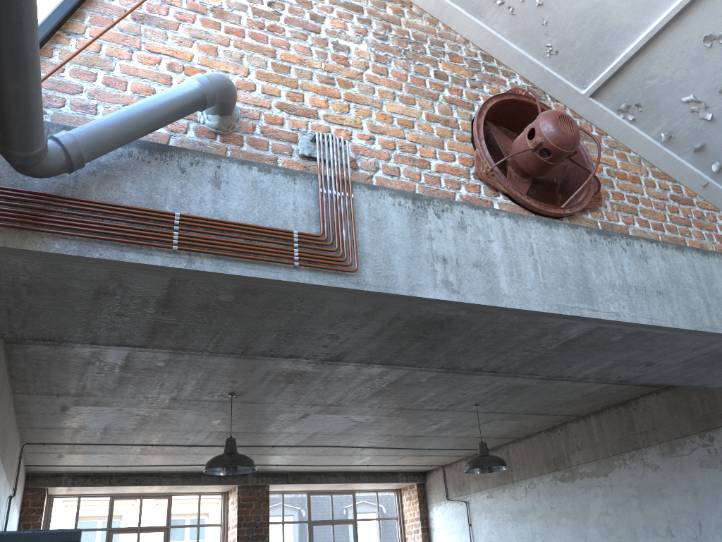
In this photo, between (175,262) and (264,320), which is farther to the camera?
(264,320)

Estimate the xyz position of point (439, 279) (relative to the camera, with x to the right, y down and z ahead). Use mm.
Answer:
(428, 44, 3405)

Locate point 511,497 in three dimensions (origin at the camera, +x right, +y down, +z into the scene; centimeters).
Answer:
(231, 347, 958)

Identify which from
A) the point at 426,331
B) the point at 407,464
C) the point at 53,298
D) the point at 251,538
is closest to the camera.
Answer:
the point at 53,298

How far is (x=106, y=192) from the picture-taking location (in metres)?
2.83

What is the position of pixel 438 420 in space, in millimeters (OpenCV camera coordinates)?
(997, 1925, 8073)

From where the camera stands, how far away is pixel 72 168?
8.64ft

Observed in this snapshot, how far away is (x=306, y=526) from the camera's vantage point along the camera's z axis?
11.5 m

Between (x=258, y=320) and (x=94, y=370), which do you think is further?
(x=94, y=370)

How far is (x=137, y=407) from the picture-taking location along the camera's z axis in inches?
257

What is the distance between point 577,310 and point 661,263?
38.2 inches

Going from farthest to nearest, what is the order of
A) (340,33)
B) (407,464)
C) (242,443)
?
(407,464)
(242,443)
(340,33)

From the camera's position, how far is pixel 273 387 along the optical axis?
245 inches

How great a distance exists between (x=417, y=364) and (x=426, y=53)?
2.18 m

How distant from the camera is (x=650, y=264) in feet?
13.8

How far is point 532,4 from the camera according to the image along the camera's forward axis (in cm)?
432

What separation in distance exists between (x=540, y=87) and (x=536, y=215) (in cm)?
123

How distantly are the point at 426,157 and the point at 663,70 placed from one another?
1876mm

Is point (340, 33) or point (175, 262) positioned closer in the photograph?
point (175, 262)

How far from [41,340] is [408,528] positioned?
395 inches

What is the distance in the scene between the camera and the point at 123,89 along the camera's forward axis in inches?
127

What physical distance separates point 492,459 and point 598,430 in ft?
6.58

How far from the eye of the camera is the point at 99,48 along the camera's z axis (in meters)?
3.28
